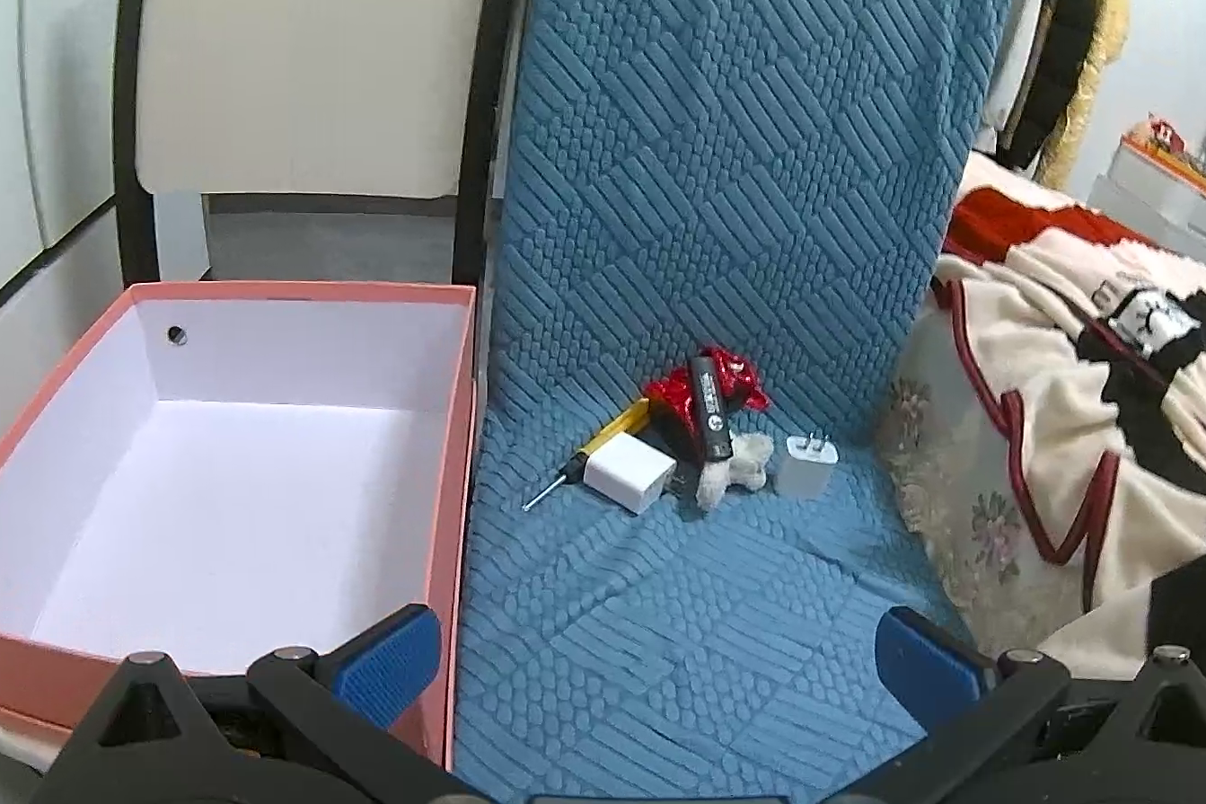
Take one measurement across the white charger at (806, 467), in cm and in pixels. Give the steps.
Real size: about 5.4 cm
Edge pixels: (798, 498), (815, 438)
Size in pixels = sqrt((815 - 798)^2 + (498 - 438)^2) = 62 px
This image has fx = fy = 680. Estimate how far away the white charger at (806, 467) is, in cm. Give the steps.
Distance = focal length * real size / size in pixels = 680 * 5.4 / 62 = 59.2 cm
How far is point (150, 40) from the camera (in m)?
0.347
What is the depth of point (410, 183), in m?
0.463
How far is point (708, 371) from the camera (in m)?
0.535
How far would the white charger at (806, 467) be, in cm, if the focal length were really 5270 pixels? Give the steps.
Distance = focal length * real size / size in pixels = 5270 * 5.4 / 62 = 459.0 cm
